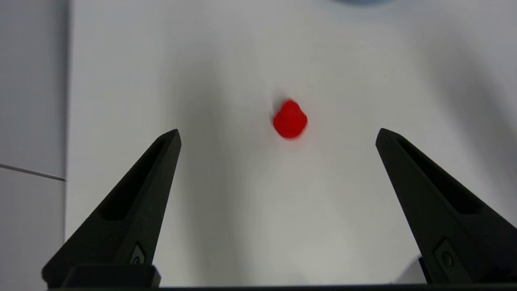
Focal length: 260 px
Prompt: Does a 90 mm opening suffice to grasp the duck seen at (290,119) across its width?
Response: Yes

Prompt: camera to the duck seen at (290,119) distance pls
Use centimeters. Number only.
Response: 33.9

